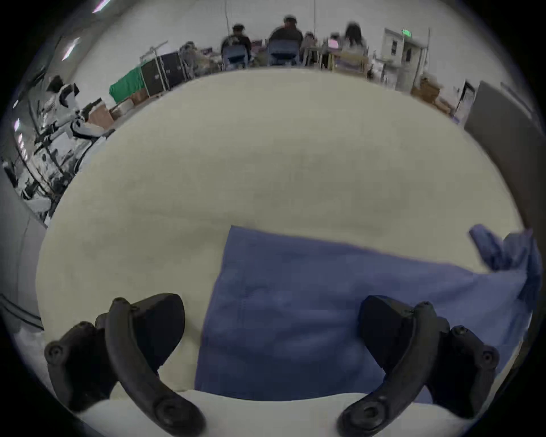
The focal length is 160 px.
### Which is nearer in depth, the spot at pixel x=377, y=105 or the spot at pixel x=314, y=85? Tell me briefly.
The spot at pixel x=377, y=105.

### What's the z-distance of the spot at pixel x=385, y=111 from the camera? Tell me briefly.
26.7 cm, roughly.

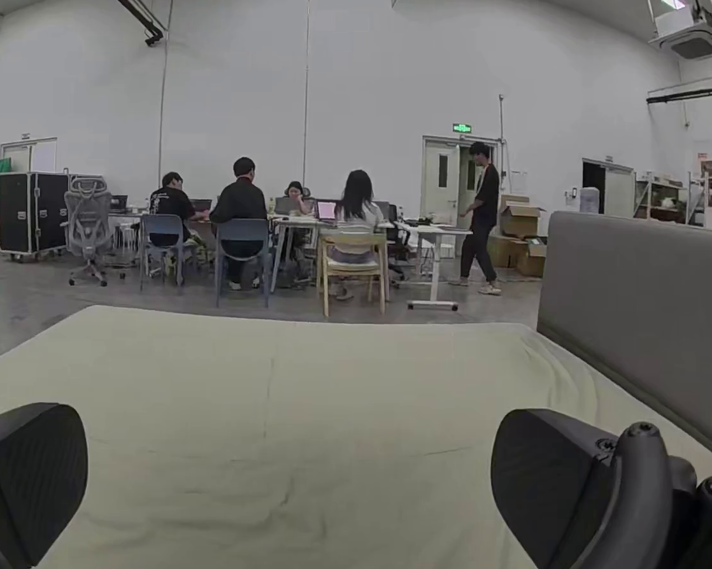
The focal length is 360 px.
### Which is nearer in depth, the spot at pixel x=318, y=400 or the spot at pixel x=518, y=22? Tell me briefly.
The spot at pixel x=318, y=400.

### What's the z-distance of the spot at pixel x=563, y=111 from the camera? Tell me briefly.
625.0 cm, roughly.

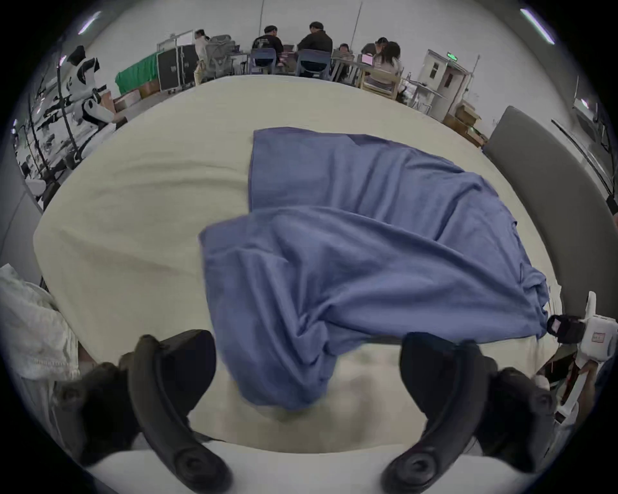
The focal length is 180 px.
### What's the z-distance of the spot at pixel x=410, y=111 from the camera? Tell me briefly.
78.2 cm, roughly.

